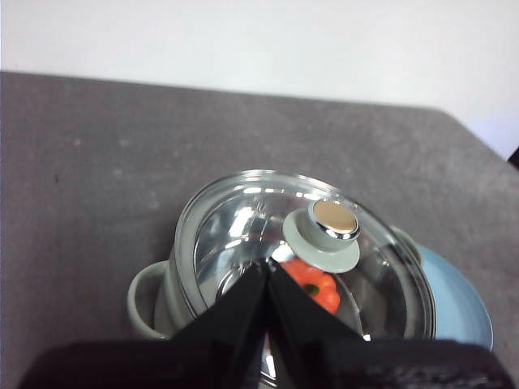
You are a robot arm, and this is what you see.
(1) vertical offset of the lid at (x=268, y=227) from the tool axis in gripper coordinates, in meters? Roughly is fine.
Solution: Down 0.11 meters
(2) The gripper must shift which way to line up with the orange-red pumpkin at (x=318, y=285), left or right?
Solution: Right
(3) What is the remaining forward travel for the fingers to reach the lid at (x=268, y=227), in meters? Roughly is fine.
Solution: 0.26 meters
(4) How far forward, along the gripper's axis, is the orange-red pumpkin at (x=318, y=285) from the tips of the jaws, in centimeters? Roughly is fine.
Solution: 17 centimeters
